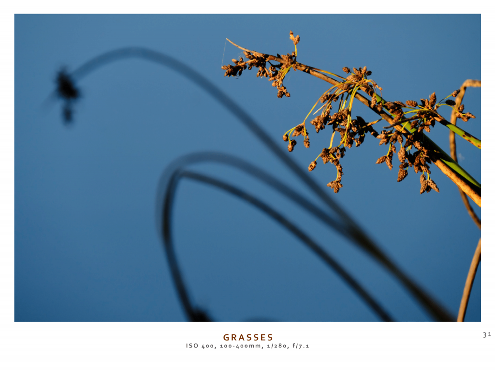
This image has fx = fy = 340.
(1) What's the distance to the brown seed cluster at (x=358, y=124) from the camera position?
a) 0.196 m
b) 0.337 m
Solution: a
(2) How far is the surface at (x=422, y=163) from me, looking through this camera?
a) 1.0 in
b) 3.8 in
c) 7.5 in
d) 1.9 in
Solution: c
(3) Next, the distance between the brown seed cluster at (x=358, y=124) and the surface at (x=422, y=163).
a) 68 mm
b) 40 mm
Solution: b
